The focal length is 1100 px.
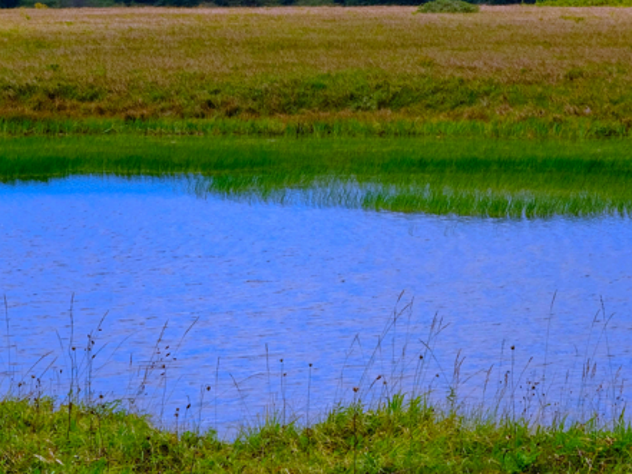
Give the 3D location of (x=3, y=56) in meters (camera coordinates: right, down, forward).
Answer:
(-12.80, -7.42, 45.24)

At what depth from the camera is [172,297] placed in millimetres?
13238

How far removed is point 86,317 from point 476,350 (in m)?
4.31

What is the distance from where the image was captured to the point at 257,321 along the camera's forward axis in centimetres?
1212

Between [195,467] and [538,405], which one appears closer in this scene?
[195,467]

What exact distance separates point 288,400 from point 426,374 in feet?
4.76

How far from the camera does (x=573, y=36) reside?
56293mm

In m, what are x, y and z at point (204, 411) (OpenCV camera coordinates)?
(-0.92, 1.45, 9.33)

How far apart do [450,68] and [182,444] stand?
33070 mm

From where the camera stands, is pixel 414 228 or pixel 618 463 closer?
pixel 618 463

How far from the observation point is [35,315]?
1239cm

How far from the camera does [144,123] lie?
33221 millimetres

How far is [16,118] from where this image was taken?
34.0 meters

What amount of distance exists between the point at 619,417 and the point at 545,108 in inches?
1046

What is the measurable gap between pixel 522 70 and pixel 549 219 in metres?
21.6

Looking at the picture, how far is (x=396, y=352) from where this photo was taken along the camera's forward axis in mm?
11057

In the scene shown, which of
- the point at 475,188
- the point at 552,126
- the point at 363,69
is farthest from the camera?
the point at 363,69

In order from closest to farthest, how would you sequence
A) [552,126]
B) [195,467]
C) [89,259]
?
[195,467] < [89,259] < [552,126]

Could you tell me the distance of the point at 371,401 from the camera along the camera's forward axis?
9.35 m

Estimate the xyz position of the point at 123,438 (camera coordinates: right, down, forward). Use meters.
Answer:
(-1.34, 1.41, 7.89)

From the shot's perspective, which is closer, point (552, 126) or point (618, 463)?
point (618, 463)

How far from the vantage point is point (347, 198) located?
67.8ft

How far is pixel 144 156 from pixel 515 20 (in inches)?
2054
